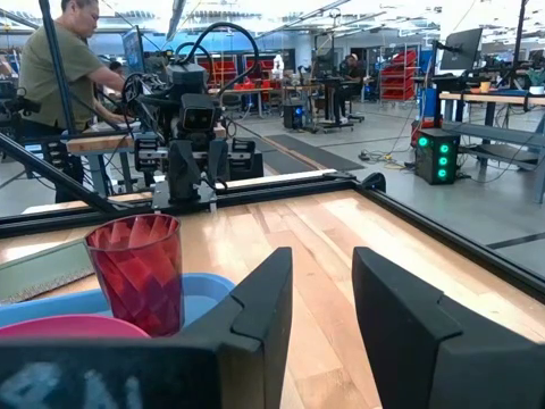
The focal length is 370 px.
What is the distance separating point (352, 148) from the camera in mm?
4218

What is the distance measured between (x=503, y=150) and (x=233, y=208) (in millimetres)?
3297

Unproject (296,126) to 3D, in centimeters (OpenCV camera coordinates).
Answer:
(35.6, -111.8, 526.5)

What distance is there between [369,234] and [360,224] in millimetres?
46

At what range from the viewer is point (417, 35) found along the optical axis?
16.372 ft

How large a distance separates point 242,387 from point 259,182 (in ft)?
2.622

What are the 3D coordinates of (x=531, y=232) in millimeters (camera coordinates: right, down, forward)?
(1653, 177, 2254)

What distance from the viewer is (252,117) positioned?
18.359 ft

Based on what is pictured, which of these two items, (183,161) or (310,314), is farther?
(183,161)

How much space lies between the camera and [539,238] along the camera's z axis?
2.225m

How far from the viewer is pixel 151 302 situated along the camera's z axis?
13.54 inches

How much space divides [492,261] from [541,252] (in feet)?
6.761

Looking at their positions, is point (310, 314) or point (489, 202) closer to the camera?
point (310, 314)

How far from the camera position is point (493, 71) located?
2.627 metres

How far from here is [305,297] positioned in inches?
16.96

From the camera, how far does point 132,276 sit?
330mm

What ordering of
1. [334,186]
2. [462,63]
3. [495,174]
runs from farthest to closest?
1. [495,174]
2. [462,63]
3. [334,186]
